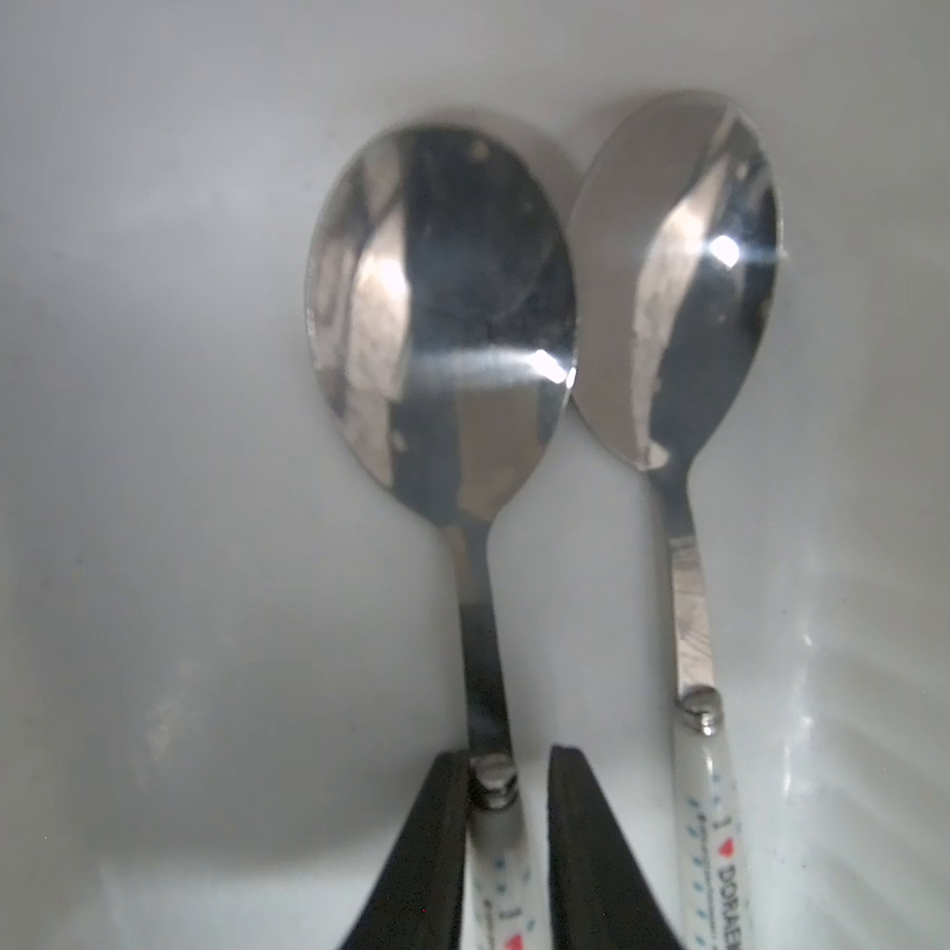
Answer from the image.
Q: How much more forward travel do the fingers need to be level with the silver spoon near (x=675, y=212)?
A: Approximately 20mm.
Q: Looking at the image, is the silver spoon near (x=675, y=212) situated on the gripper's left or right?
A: Right.
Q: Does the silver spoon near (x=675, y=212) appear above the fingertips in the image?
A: Yes.
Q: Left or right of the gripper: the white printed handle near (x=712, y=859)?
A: Right.
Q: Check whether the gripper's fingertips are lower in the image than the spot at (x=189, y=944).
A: No.
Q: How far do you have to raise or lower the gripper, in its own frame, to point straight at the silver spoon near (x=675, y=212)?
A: Up 85mm.
